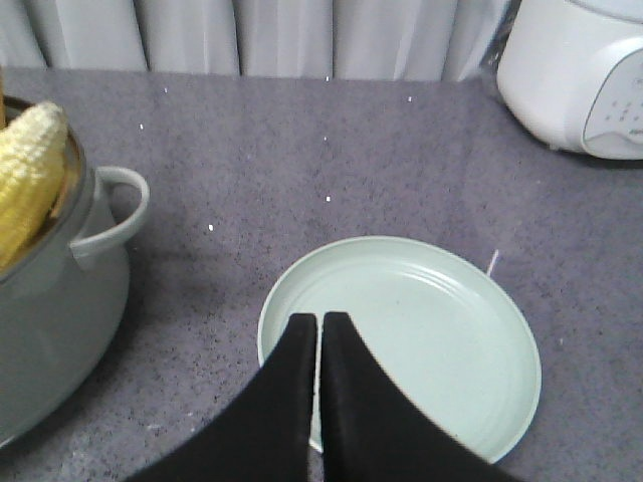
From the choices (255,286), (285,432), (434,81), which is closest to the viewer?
(285,432)

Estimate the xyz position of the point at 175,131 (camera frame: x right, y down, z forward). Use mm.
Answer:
(-169, -112, 580)

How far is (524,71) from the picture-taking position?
0.569m

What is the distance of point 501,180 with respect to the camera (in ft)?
1.776

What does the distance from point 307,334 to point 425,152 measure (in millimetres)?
498

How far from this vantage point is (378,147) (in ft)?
1.894

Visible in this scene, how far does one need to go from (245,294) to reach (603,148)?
16.07 inches

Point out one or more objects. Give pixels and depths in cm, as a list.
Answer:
- mint plate [432,320]: 39.3 cm
- white appliance [582,71]: 49.2 cm

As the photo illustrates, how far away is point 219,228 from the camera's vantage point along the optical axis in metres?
0.468

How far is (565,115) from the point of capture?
1.726 feet

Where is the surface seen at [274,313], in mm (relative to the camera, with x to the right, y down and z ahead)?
(-35, 66, 375)

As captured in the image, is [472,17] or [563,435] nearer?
[563,435]

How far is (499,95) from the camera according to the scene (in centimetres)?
65.0

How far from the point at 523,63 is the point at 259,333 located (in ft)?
1.430

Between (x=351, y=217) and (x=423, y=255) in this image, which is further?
(x=351, y=217)

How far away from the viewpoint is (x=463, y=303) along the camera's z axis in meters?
0.392

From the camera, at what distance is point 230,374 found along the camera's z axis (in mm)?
362

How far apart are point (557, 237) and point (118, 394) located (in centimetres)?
40.4
